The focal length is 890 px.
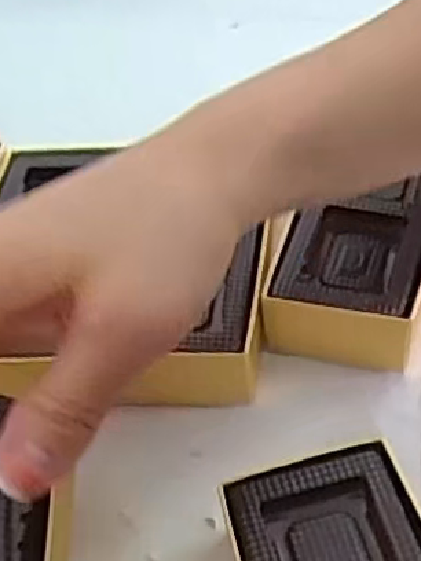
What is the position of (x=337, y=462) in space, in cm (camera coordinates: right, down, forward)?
(4.0, 5.7, 27.1)

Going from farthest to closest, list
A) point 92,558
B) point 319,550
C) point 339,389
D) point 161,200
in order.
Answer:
point 339,389 > point 92,558 > point 319,550 > point 161,200

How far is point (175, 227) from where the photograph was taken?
230mm

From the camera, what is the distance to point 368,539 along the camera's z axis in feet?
0.853

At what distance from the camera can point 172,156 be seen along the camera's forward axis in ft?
0.808

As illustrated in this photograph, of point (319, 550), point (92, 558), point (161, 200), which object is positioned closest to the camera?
point (161, 200)

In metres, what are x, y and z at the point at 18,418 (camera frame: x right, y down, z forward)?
(-0.049, 0.036, 0.232)

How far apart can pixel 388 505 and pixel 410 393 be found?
0.068 meters

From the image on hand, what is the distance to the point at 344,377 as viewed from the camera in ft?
1.087

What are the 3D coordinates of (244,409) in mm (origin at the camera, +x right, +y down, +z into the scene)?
(12, 47, 324)

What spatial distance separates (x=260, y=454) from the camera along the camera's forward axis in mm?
315

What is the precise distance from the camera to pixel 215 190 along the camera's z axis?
243 millimetres

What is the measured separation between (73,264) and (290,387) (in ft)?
0.434

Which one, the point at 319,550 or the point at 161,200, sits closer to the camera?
the point at 161,200

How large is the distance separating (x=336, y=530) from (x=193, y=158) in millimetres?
118

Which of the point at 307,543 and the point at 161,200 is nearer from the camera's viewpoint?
the point at 161,200

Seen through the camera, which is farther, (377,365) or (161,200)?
(377,365)

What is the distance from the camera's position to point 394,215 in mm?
346

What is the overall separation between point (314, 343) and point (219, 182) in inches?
4.18

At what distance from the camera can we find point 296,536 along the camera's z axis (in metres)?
0.263

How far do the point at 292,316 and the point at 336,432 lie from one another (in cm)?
4.5

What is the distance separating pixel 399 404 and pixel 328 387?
28 mm

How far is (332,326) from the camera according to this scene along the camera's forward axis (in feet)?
1.051
